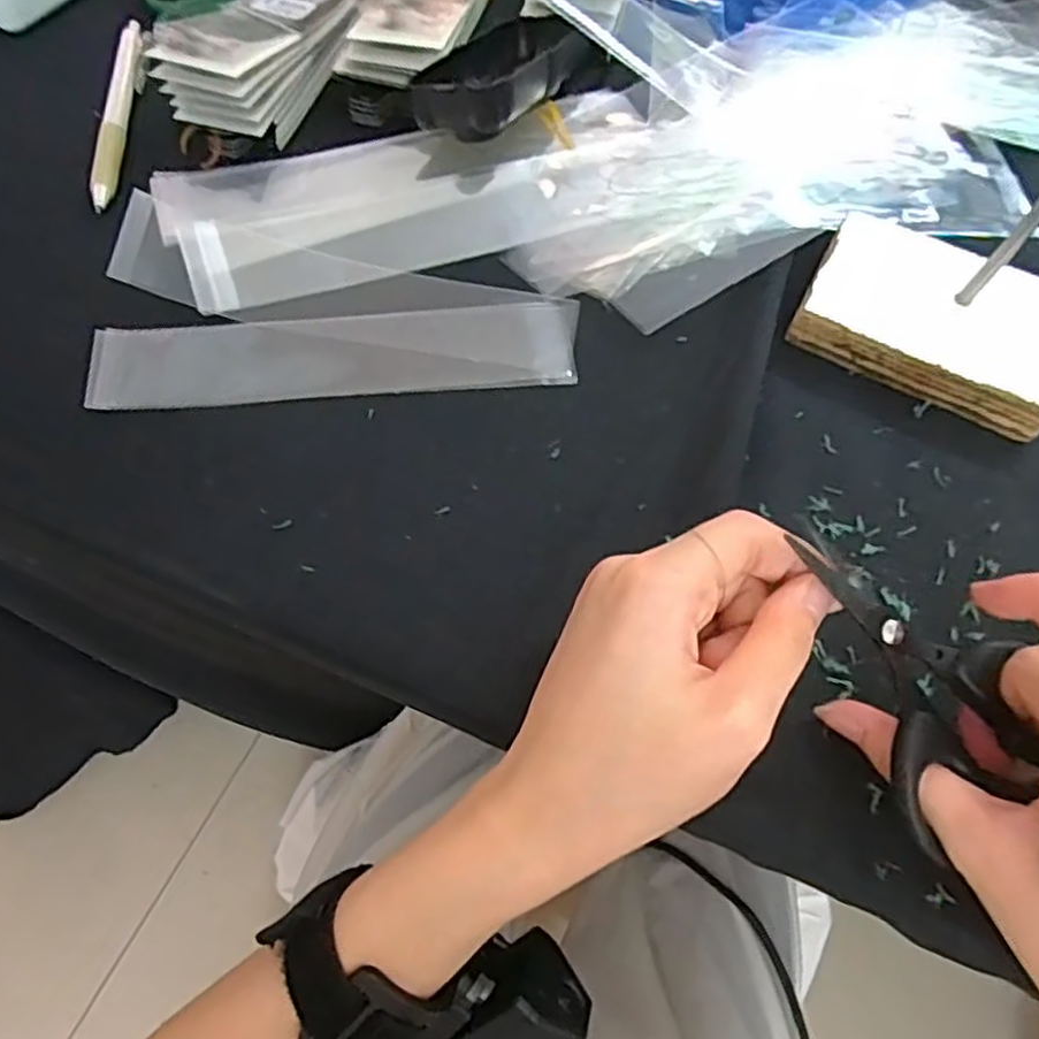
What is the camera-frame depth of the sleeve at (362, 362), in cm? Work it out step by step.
Opposite edges: (87, 374), (574, 343)
Physical span parallel to the image plane ≈ 20.1 cm
Apparent span = √((574 − 87)² + (374 − 343)²) = 488 px
Focal length ≈ 750 px
Depth = focal length × physical span / apparent span = 750 × 20.1 / 488 = 30.9 cm
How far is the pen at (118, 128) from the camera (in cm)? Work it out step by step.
Opposite edges: (139, 24), (95, 214)
Physical span parallel to the image plane ≈ 9.6 cm
Apparent span = √((139 − 95)² + (214 − 24)²) = 195 px
Depth = focal length × physical span / apparent span = 750 × 9.6 / 195 = 36.9 cm
